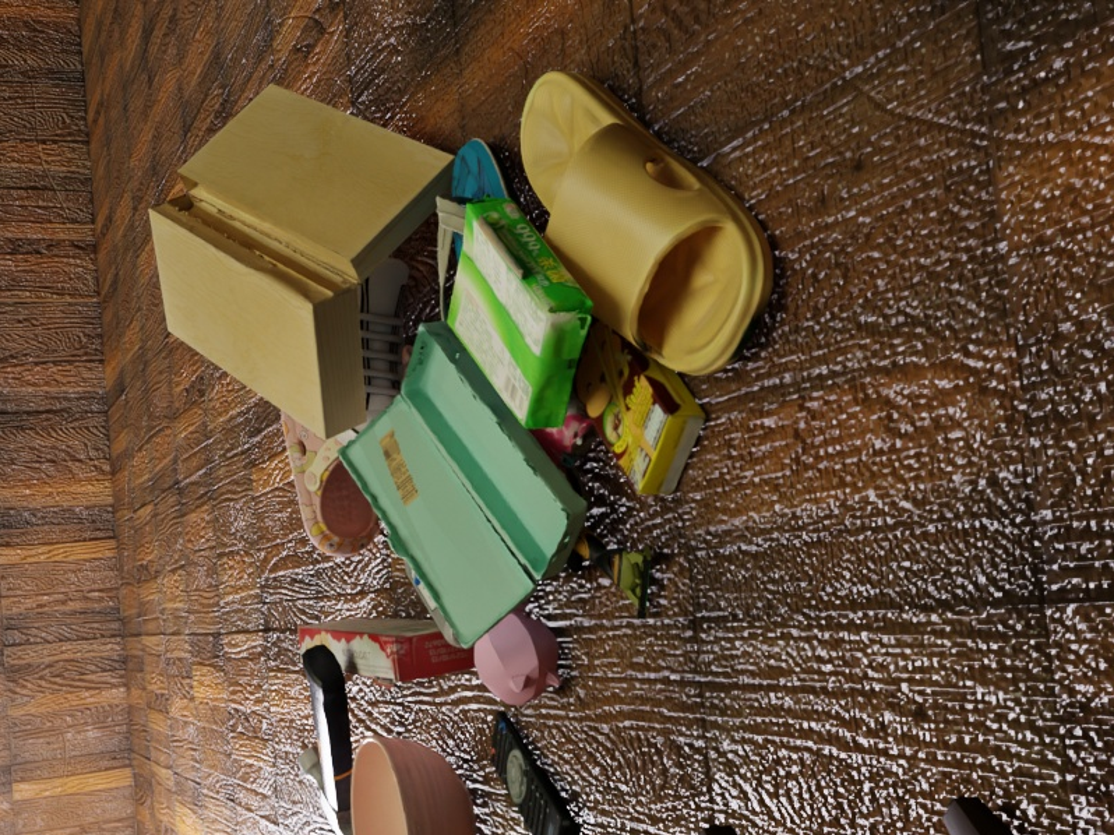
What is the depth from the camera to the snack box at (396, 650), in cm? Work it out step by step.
Opposite edges: (299, 650), (472, 651)
Real span parallel to the image plane: about 15.3 cm
Span in pixels = sqrt((472 - 299)^2 + (651 - 650)^2) = 173 px
Focal length: about 1280 px
Distance = focal length * real span / span in pixels = 1280 * 15.3 / 173 = 113.2 cm
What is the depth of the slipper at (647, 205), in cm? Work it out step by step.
Opposite edges: (522, 109), (764, 306)
Real span parallel to the image plane: about 17.8 cm
Span in pixels = sqrt((764 - 522)^2 + (306 - 109)^2) = 312 px
Distance = focal length * real span / span in pixels = 1280 * 17.8 / 312 = 73.0 cm
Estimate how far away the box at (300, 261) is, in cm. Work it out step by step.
Opposite edges: (343, 111), (239, 381)
Real span parallel to the image plane: about 24.0 cm
Span in pixels = sqrt((343 - 239)^2 + (381 - 111)^2) = 289 px
Distance = focal length * real span / span in pixels = 1280 * 24.0 / 289 = 106.3 cm
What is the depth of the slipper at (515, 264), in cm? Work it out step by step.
Opposite edges: (472, 140), (558, 423)
Real span parallel to the image plane: about 20.0 cm
Span in pixels = sqrt((558 - 472)^2 + (423 - 140)^2) = 296 px
Distance = focal length * real span / span in pixels = 1280 * 20.0 / 296 = 86.5 cm
